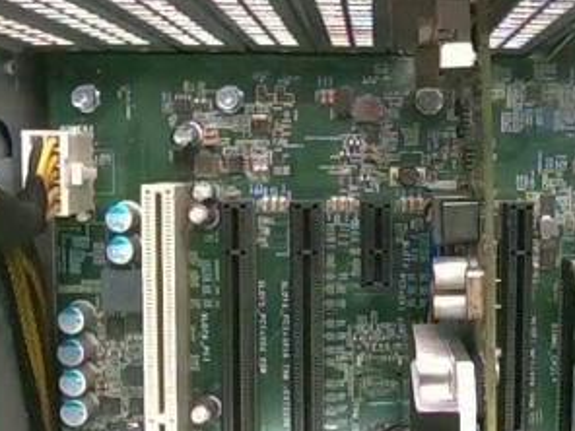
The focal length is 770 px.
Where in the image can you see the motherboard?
<311, 123>

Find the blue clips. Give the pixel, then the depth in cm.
No blue clips in view

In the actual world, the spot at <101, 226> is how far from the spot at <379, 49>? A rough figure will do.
Around 10 cm

